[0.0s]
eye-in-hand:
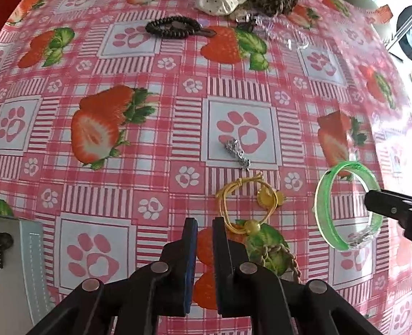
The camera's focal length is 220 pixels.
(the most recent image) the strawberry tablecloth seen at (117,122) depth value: 19.3 cm.
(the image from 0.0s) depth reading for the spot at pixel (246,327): 15.4 cm.
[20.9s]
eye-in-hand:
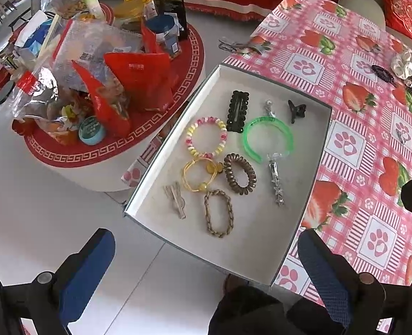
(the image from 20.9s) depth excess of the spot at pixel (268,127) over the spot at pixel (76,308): 27.4 cm.
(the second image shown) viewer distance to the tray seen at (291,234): 26.3 cm.
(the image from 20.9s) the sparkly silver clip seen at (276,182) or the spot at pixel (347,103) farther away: The spot at pixel (347,103).
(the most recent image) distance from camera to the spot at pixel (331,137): 33.0 cm.
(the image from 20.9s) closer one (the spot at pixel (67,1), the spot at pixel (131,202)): The spot at pixel (131,202).
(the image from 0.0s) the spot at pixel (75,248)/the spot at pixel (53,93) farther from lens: The spot at pixel (53,93).
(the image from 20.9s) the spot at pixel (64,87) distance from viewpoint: 51.7 cm.
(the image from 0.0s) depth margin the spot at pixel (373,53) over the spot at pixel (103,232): 13.8 cm.
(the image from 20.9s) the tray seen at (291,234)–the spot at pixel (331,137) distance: 18.2 cm.
